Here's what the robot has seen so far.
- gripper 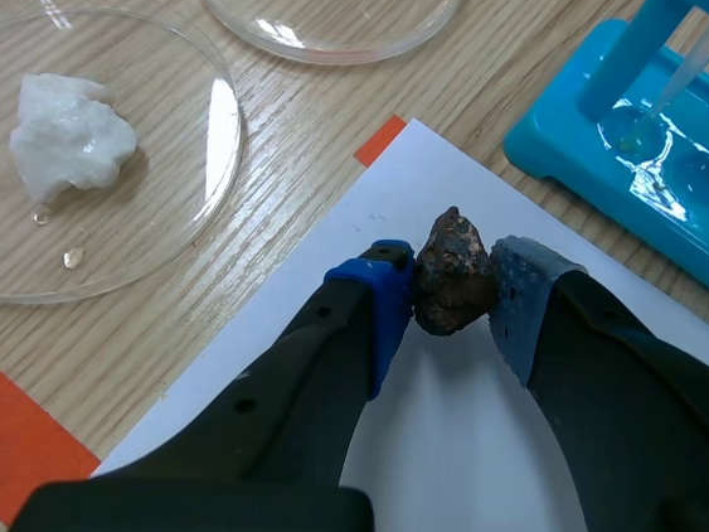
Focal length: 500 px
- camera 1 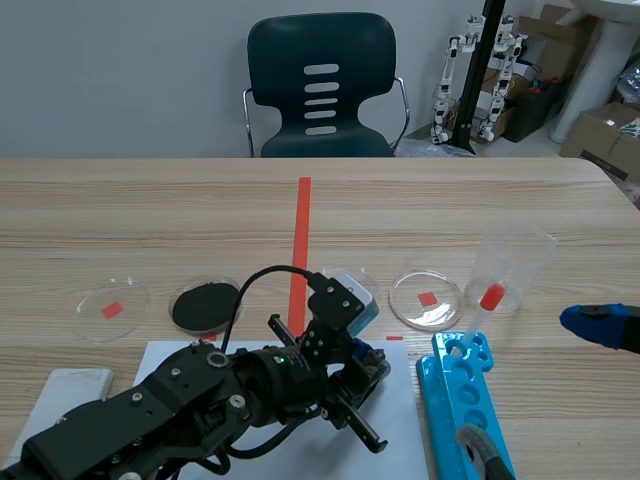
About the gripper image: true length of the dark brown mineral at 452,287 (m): 0.031
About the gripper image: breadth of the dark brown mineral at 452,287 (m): 0.020
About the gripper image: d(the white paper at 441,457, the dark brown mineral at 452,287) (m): 0.040
